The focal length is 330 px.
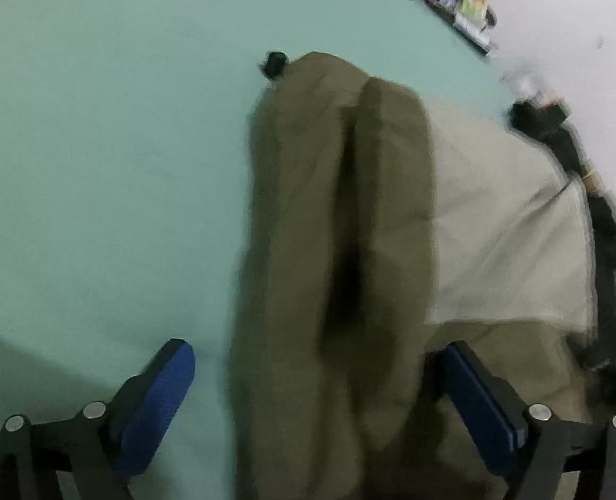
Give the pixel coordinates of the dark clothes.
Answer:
[610,244]

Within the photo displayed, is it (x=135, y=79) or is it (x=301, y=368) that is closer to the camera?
(x=301, y=368)

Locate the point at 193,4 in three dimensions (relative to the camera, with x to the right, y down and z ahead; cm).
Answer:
(-8.8, -18.5, 18.6)

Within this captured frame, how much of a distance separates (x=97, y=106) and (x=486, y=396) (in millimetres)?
193

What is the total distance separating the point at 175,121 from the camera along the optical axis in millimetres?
143

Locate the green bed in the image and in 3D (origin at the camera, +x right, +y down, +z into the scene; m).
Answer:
(56, 141), at (-0.108, -0.046, 0.104)

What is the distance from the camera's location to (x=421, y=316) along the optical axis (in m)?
0.108

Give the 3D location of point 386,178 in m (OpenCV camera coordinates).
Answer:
(0.028, -0.026, 0.115)

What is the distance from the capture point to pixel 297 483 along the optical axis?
9.3 centimetres

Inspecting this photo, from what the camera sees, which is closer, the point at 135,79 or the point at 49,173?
the point at 49,173

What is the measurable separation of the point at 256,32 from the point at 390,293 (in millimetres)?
221

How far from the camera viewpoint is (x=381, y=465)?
0.101 m

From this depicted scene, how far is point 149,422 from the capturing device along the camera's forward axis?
0.073 metres

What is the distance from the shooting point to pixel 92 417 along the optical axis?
6.2 centimetres

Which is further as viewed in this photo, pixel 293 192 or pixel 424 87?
pixel 424 87

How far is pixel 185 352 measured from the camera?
100 mm

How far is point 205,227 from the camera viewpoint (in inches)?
5.22

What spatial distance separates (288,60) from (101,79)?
0.126 m

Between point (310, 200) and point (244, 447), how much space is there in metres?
0.098
